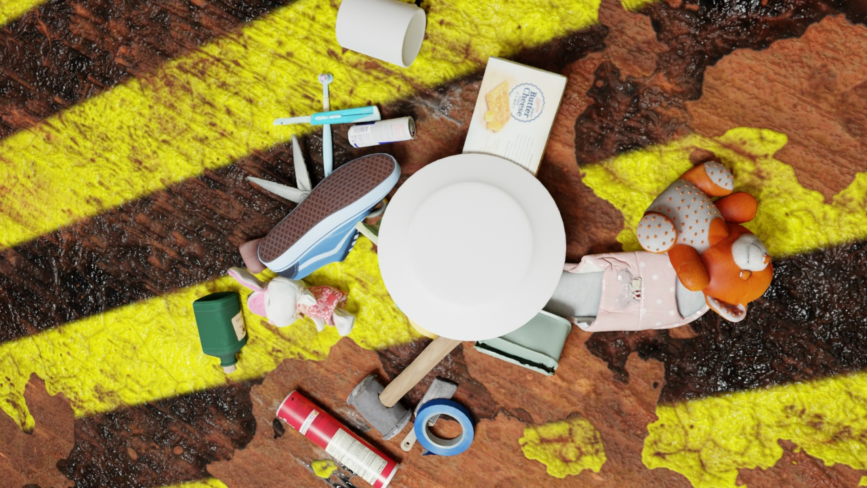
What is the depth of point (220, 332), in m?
1.004
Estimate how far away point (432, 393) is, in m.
0.978
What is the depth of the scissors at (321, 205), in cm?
94.4
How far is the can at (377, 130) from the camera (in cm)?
89.3
